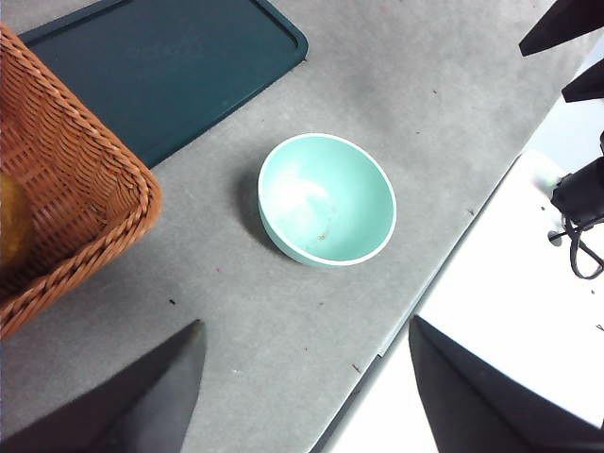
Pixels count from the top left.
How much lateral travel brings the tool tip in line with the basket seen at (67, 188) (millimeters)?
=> 188 mm to the left
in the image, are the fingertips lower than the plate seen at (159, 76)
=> yes
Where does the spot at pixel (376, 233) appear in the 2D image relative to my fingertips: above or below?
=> above
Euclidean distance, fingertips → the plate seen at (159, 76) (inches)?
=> 14.1 in
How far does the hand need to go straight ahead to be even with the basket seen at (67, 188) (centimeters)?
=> 21.8 cm
